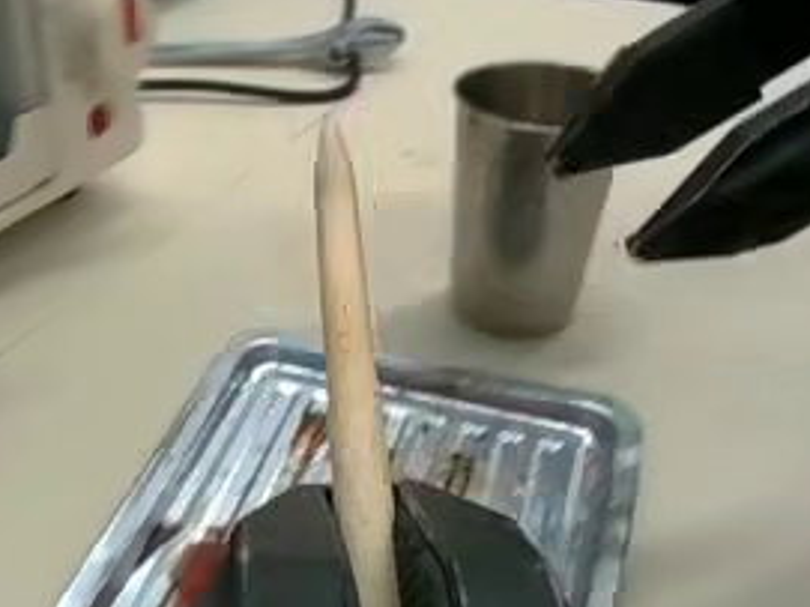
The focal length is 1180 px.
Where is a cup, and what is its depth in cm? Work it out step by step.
Location: (521, 222)
Edges: (529, 336), (534, 64)
Size in the image = √((534 − 529)² + (336 − 64)²) = 272 px
Actual size ≈ 9.6 cm
Distance from the camera = focal length × actual size / size in the image = 1180 × 9.6 / 272 = 41.6 cm
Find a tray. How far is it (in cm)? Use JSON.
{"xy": [548, 455], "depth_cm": 36.4}
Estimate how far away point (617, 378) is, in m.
0.409
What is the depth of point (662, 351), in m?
0.423
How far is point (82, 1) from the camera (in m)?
0.414
